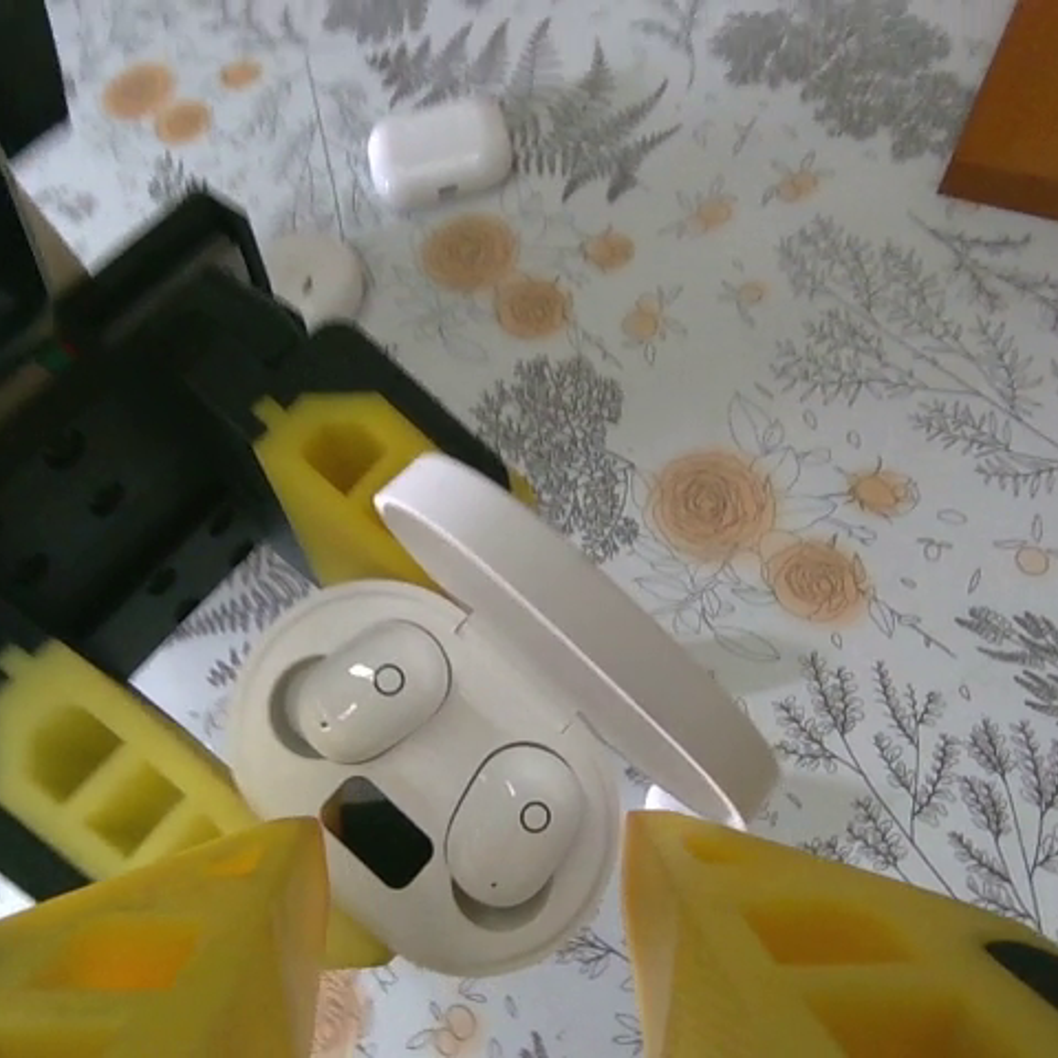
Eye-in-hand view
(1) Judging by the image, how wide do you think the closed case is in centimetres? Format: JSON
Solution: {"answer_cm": 4.0}
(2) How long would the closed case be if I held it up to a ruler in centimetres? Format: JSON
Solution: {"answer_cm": 5.8}
